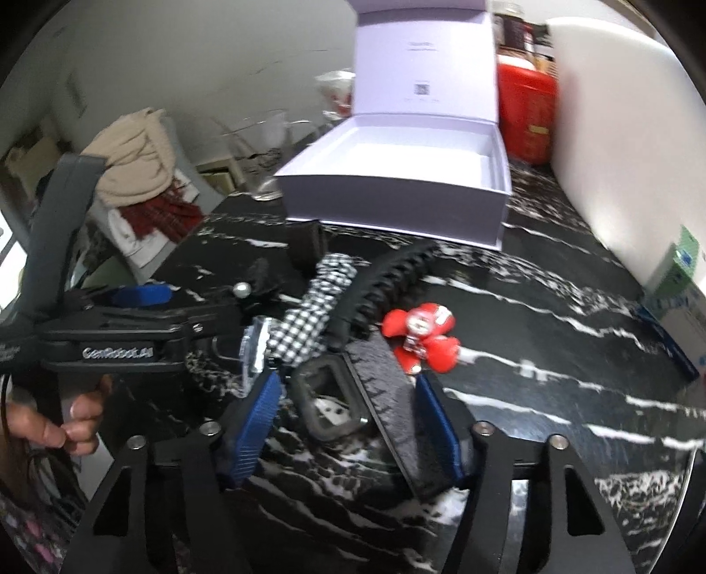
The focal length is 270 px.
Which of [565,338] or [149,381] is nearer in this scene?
[565,338]

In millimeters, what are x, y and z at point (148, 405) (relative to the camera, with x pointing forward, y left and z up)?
(177, 175, -91)

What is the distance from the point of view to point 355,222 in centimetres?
26.4

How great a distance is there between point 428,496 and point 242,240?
0.297 m

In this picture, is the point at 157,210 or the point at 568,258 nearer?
the point at 568,258

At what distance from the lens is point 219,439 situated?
2.72 inches

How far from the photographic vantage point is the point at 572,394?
0.128m

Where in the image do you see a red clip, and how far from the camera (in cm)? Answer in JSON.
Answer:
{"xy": [423, 336], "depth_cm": 15.0}

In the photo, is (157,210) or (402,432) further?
(157,210)

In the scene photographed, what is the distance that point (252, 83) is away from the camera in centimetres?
57.1

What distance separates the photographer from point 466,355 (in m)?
0.165

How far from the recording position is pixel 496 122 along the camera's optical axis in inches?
11.09

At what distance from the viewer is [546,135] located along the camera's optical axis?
0.261 m

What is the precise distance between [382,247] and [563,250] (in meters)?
0.185

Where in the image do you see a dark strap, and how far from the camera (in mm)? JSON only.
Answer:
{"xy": [397, 410], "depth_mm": 126}

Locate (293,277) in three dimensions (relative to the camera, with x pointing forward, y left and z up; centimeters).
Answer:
(23.7, 4.9, 2.2)

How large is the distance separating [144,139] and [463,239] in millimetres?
971

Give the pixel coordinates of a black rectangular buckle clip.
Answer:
(330, 397)

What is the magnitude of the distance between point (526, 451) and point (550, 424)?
96 millimetres

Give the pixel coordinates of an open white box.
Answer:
(410,176)

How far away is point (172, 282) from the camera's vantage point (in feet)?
0.895
